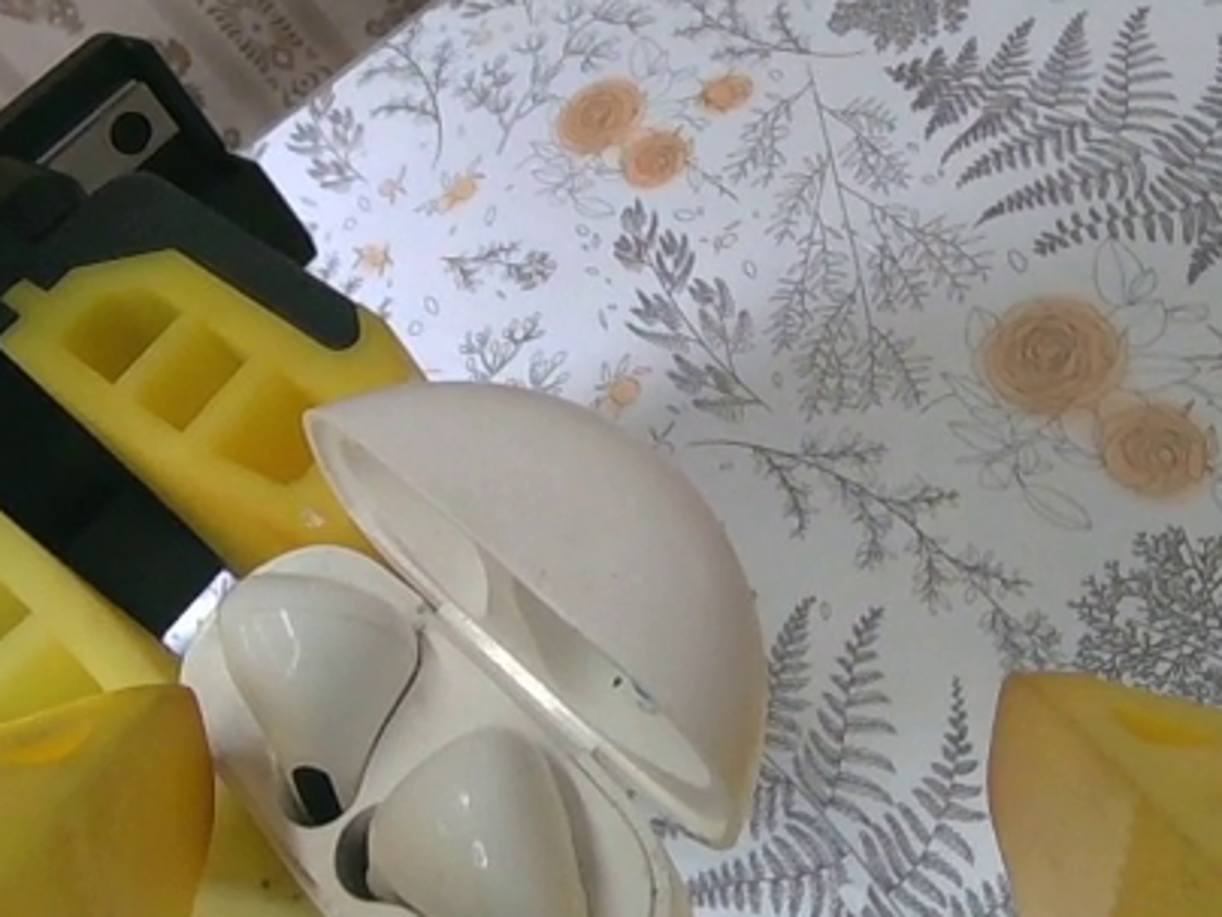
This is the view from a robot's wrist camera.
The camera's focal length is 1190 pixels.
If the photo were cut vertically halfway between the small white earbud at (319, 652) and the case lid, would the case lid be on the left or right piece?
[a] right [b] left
a
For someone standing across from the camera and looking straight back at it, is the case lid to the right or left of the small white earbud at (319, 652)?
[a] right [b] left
b
